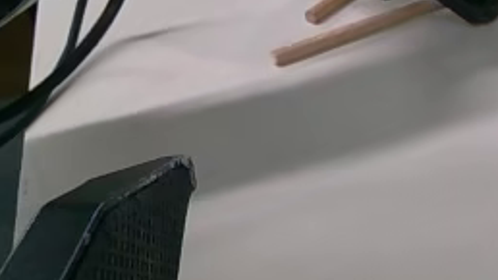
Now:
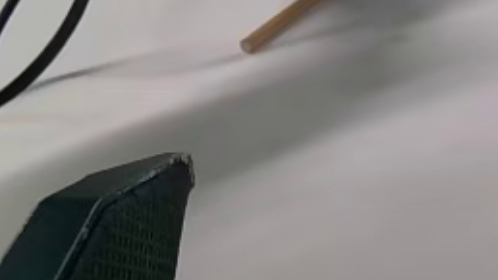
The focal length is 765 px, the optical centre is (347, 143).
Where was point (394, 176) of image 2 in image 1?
[456, 144]
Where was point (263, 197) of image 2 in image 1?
[328, 159]
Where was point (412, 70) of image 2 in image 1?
[475, 44]
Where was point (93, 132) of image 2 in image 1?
[166, 93]
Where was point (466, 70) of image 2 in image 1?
out of view
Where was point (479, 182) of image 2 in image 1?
out of view
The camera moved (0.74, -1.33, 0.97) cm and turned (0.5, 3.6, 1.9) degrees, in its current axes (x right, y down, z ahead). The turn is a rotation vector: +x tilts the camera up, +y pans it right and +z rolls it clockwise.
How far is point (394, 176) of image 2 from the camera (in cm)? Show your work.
In image 1: (456, 144)
Lens distortion: small
With the camera's turn undone = (456, 144) rotated by (-0.5, -3.6, -1.9) degrees = (407, 148)
Parallax in y = 148 − 176 = -28 px
Pixels from centre = 148 − 143 = 5 px
Depth = (focal length × move down − pixels from centre × move ahead) / parallax = (765 × (-1.33) − 5 × 0.97) / (-28) = (-1017.45 − 4.85) / (-28) = -1022.3 / (-28) = 36.5 cm
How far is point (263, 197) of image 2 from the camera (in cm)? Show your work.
In image 1: (328, 159)
Lens distortion: small
With the camera's turn undone = (328, 159) rotated by (-0.5, -3.6, -1.9) degrees = (280, 167)
Parallax in y = 167 − 197 = -30 px
Pixels from centre = 167 − 143 = 24 px
Depth = (focal length × move down − pixels from centre × move ahead) / parallax = (765 × (-1.33) − 24 × 0.97) / (-30) = (-1017.45 − 23.28) / (-30) = -1040.73 / (-30) = 34.7 cm
